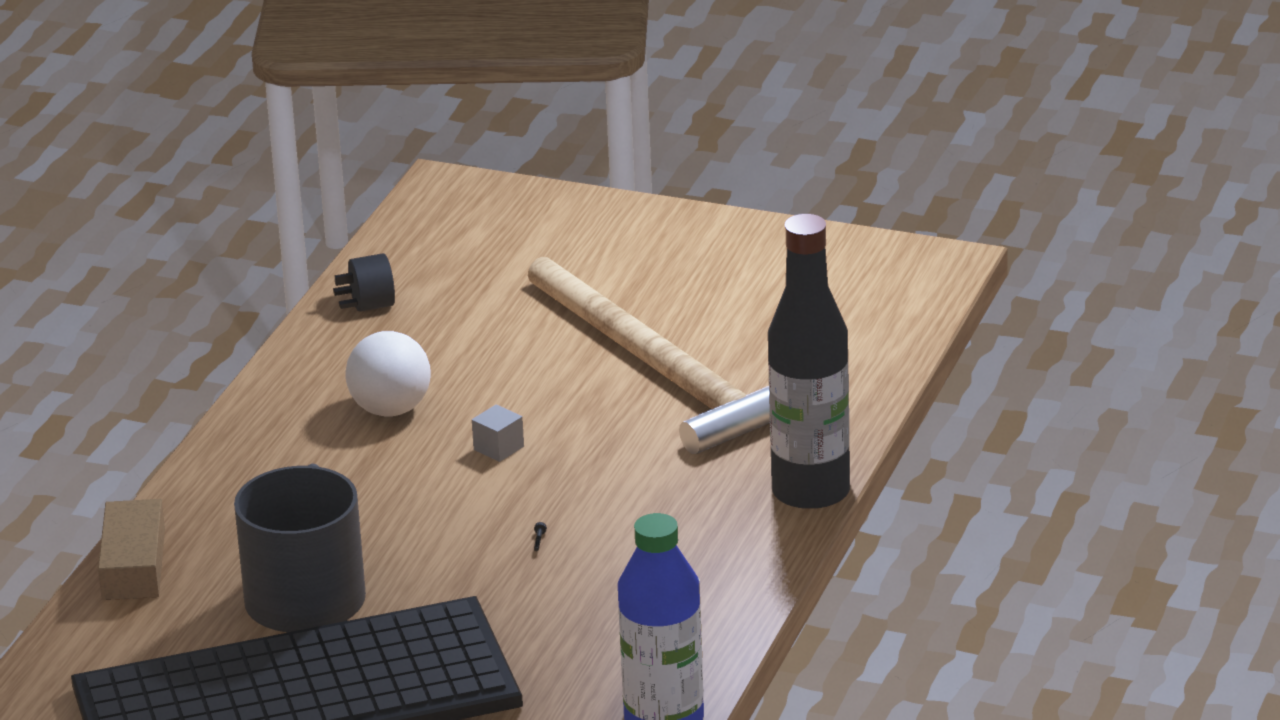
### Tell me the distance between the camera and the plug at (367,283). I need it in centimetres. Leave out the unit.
358

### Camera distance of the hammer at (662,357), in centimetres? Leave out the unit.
348

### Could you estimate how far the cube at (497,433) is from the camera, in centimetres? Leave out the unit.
339

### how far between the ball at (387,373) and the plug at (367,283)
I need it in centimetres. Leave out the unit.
17

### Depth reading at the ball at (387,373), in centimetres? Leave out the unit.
342

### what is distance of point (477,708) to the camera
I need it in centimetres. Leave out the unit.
311

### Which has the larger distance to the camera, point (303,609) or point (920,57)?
point (920,57)

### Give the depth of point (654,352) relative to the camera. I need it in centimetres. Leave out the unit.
349

